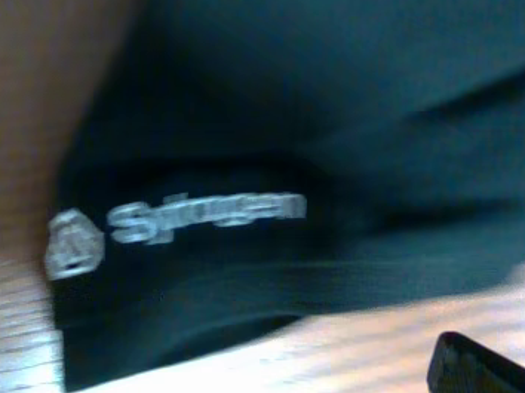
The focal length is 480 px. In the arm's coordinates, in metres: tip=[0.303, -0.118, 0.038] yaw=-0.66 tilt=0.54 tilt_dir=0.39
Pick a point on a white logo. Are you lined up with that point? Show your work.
White logo: pixel (74, 249)
Going straight down, the gripper lands at: (153, 318)
Gap right in the picture ≈ -0.020 m
Gap up in the picture ≈ 0.019 m
Picture right, in the arm's axes = (cos(yaw), sin(yaw)) = (cos(-0.66), sin(-0.66)) = (0.790, -0.613)
Picture up, in the arm's axes = (-sin(yaw), cos(yaw)) = (0.613, 0.790)
Move = gap right · picture right + gap up · picture up = -0.020 · (0.790, -0.613) + 0.019 · (0.613, 0.790) = (-0.004, 0.027) m
New position = tip + move = (0.303, -0.118) + (-0.004, 0.027) = (0.299, -0.091) m
Length of the move = √((-0.004)² + 0.027²) = 0.027 m
Lined up (within 0.02 m)? 0.027 ≥ 0.02, so no
